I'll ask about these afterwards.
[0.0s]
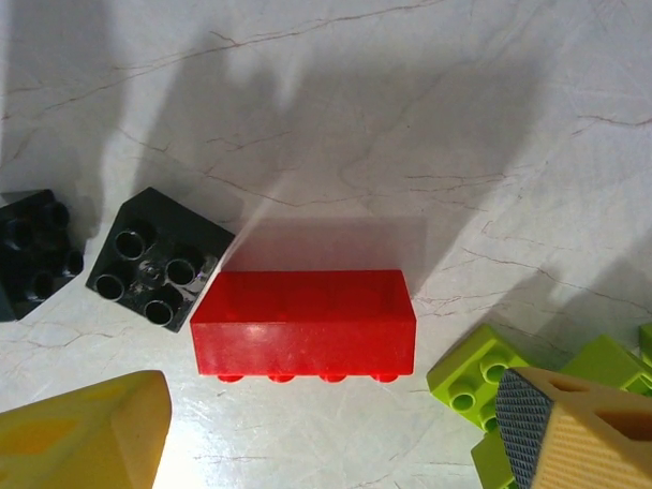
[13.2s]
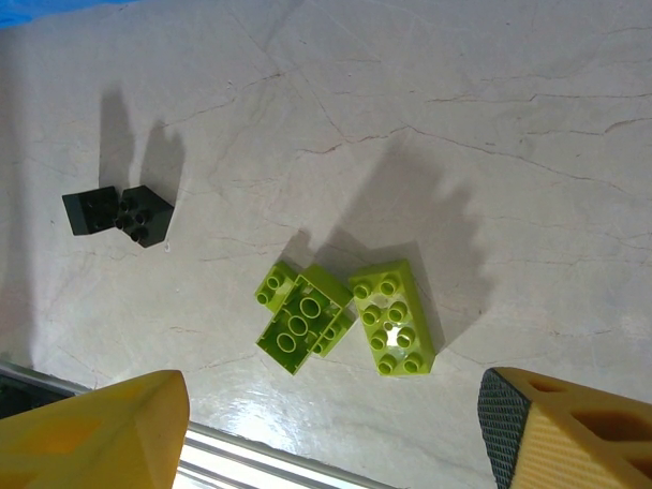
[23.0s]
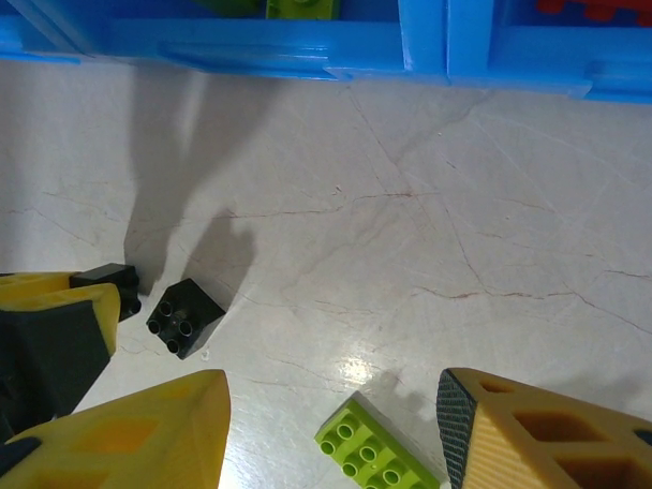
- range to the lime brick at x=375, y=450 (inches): 8
